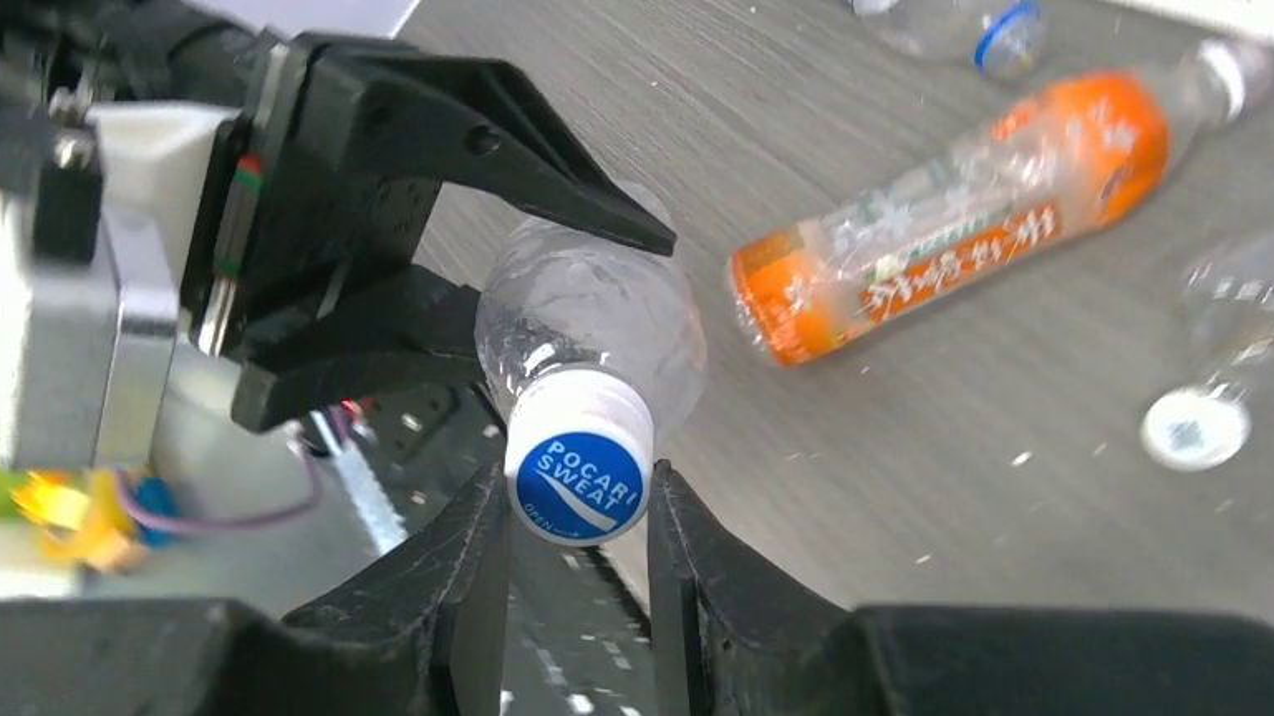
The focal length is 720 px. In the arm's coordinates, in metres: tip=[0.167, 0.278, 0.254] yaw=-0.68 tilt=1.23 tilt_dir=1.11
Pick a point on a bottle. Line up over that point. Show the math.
Bottle: at (1047, 174)
Going straight down, the gripper lands at: (845, 553)
Error right in the picture: about 0.106 m
Error up in the picture: about 0.138 m
Picture right, in the arm's axes = (cos(yaw), sin(yaw)) = (cos(-0.68), sin(-0.68)) = (0.778, -0.629)
Picture up, in the arm's axes = (-sin(yaw), cos(yaw)) = (0.629, 0.778)
Move = error right * picture right + error up * picture up = 0.106 * (0.778, -0.629) + 0.138 * (0.629, 0.778) = (0.169, 0.041) m
New position = tip + move = (0.167, 0.278) + (0.169, 0.041) = (0.336, 0.319) m
Distance to move = sqrt(0.169^2 + 0.041^2) = 0.174 m
Already lined up (within 0.02 m)? 0.174 >= 0.02, so no
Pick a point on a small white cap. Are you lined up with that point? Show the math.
Small white cap: at (1198, 421)
Going straight down, the gripper lands at: (845, 553)
Error right in the picture: about 0.143 m
Error up in the picture: about 0.045 m
Picture right, in the arm's axes = (cos(yaw), sin(yaw)) = (cos(-0.68), sin(-0.68)) = (0.778, -0.629)
Picture up, in the arm's axes = (-sin(yaw), cos(yaw)) = (0.629, 0.778)
Move = error right * picture right + error up * picture up = 0.143 * (0.778, -0.629) + 0.045 * (0.629, 0.778) = (0.140, -0.055) m
New position = tip + move = (0.167, 0.278) + (0.140, -0.055) = (0.307, 0.223) m
Distance to move = sqrt(0.140^2 + (-0.055)^2) = 0.150 m
Lined up (within 0.02 m)? 0.150 >= 0.02, so no
